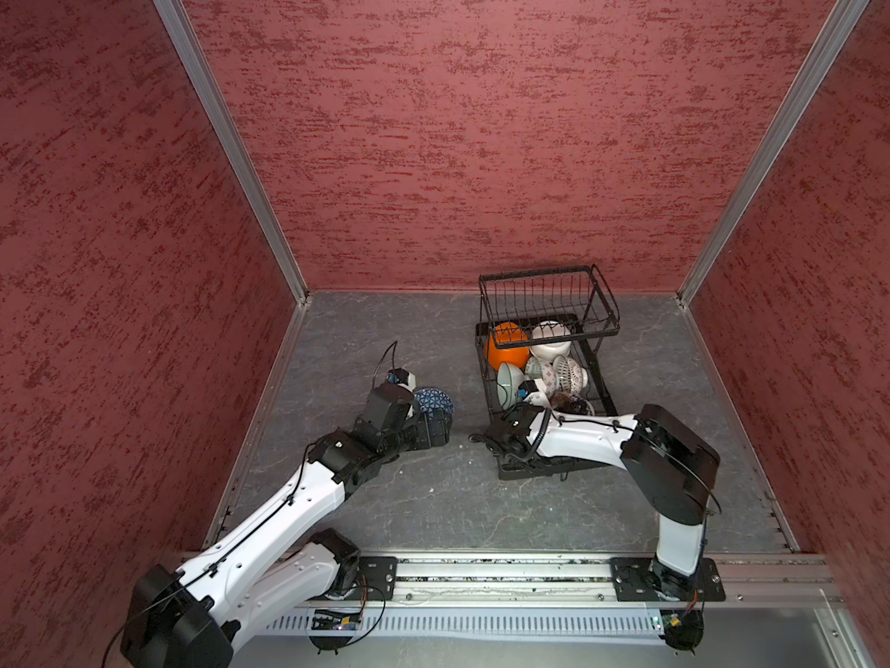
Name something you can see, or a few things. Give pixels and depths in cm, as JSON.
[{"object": "orange square bowl", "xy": [519, 358], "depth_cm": 101.2}, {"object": "white lattice patterned bowl", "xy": [570, 378], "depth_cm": 92.2}, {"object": "aluminium base rail", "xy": [421, 578], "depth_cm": 76.4}, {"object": "black wire dish rack", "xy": [519, 311], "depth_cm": 92.7}, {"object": "perforated cable duct", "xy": [639, 621], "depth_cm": 71.8}]
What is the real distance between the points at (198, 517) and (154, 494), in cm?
13.6
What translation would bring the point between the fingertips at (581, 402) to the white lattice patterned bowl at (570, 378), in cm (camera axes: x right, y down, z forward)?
-0.8, -4.3, 6.9
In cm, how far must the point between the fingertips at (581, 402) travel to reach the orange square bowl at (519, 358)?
21.2
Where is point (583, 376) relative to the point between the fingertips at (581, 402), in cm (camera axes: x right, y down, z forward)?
2.9, -4.3, 9.7
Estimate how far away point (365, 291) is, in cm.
125.4
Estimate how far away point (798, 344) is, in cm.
84.8
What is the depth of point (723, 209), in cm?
105.1
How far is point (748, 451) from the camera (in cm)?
97.6
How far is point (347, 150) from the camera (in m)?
0.93
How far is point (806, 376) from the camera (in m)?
0.82
